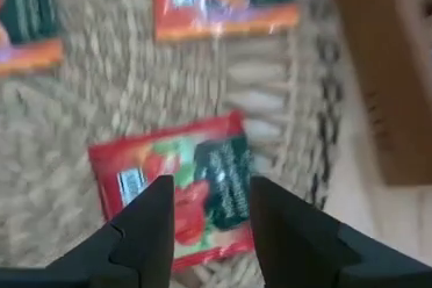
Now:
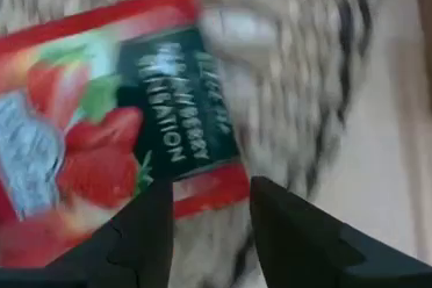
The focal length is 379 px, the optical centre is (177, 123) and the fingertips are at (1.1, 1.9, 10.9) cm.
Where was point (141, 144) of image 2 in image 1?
[207, 204]
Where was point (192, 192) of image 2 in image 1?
[237, 238]
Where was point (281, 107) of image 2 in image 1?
[288, 179]
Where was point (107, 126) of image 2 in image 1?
[188, 191]
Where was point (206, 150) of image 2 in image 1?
[246, 210]
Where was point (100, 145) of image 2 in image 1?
[184, 203]
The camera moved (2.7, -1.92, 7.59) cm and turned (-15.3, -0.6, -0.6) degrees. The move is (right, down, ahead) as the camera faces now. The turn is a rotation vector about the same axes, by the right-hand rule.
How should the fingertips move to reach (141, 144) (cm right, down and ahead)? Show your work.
In image 1: (207, 204)
Lens distortion: small
With the camera's turn undone = (207, 204) rotated by (15.3, 0.6, 0.6) degrees = (210, 102)
Disparity in x = 210 - 141 = 69 px
Pixels from centre = 210 - 177 = 33 px
Depth = (focal length * move right - pixels from centre * move ahead) / disparity = (379 * 2.7 - 33 * 7.59) / 69 = (1023.3 - 250.47) / 69 = 772.83 / 69 = 11.2 cm
Right of the camera = (x - centre x) * depth / focal length = (141 - 177) * 11.2 / 379 = -1.1 cm
Down from the camera = (y - centre y) * depth / focal length = (144 - 123) * 11.2 / 379 = 0.6 cm
From the fingertips = (right, down, depth) - fingertips = (-1.1, 0.6, 11.2) - (1.1, 1.9, 10.9) = (-2.2, -1.3, 0.3) cm
Between the fingers? maybe
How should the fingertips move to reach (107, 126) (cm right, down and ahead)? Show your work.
In image 1: (188, 191)
Lens distortion: small
With the camera's turn undone = (188, 191) rotated by (15.3, 0.6, 0.6) degrees = (192, 89)
Disparity in x = 192 - 107 = 85 px
Pixels from centre = 192 - 177 = 15 px
Depth = (focal length * move right - pixels from centre * move ahead) / disparity = (379 * 2.7 - 15 * 7.59) / 85 = (1023.3 - 113.85) / 85 = 909.45 / 85 = 10.7 cm
Right of the camera = (x - centre x) * depth / focal length = (107 - 177) * 10.7 / 379 = -2.0 cm
Down from the camera = (y - centre y) * depth / focal length = (126 - 123) * 10.7 / 379 = 0.1 cm
From the fingertips = (right, down, depth) - fingertips = (-2.0, 0.1, 10.7) - (1.1, 1.9, 10.9) = (-3.1, -1.8, -0.2) cm
Between the fingers? maybe
